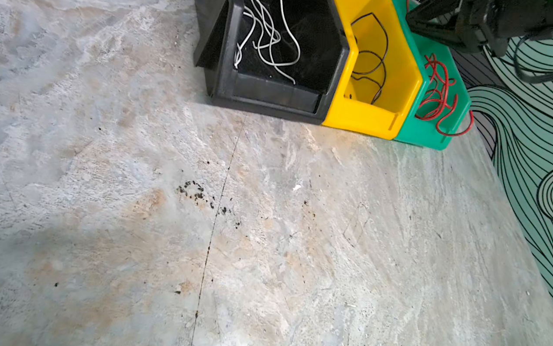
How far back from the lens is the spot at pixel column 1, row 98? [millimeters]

The distance from the camera to the spot at pixel column 1, row 98 is 177mm.

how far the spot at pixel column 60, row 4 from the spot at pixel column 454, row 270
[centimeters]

The distance of the spot at pixel column 60, row 4 from the spot at pixel column 454, row 270 is about 49.9cm.

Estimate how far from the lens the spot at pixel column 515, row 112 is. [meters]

Measured from the camera, the spot at pixel column 515, row 112 is 0.670m away.

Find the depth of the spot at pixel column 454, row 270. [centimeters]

The camera is separated from the spot at pixel column 454, row 270 by 40.0cm.

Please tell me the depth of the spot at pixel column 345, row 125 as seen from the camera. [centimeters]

Seen from the camera, the spot at pixel column 345, row 125 lies at a depth of 33.1cm.

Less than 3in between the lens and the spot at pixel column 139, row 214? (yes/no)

no

